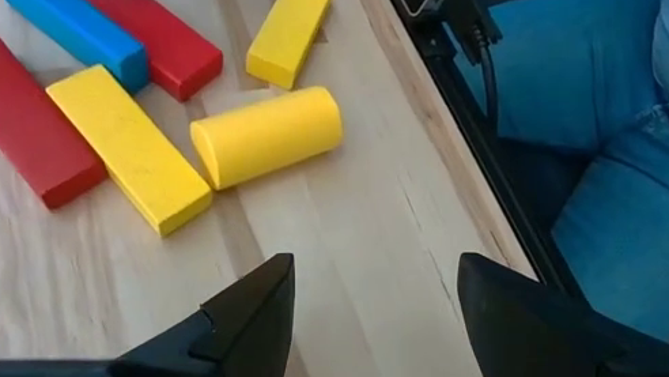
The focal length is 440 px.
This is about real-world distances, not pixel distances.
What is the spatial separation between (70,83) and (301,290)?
12.7cm

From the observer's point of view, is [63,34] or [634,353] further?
[63,34]

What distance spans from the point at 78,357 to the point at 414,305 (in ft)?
0.43

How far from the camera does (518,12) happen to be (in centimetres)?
63.9

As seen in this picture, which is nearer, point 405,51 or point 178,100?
point 178,100

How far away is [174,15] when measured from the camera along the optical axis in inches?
8.28

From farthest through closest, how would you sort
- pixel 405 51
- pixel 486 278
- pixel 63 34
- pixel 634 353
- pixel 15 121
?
pixel 405 51 → pixel 63 34 → pixel 15 121 → pixel 486 278 → pixel 634 353

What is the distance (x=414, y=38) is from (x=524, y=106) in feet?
1.38

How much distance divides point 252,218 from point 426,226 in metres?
0.08

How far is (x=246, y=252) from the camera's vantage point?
0.18 m

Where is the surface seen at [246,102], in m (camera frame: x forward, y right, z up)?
(0.216, -0.043, 0.042)

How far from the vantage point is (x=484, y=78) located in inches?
9.64

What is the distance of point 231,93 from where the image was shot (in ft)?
0.71

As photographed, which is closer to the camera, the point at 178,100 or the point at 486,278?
the point at 486,278

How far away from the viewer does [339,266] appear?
192 millimetres

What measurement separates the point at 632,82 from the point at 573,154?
123mm

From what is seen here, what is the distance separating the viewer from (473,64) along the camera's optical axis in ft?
0.81

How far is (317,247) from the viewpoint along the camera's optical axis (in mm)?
193

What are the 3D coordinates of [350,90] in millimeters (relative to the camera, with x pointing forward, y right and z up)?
(238, 8, 52)

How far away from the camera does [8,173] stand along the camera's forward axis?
0.561 feet

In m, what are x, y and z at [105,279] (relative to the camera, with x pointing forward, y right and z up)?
(0.163, -0.086, -0.034)

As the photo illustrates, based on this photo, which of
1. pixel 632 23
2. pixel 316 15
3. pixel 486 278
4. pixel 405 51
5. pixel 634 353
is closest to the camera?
pixel 634 353

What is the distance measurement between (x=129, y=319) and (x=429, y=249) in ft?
0.43
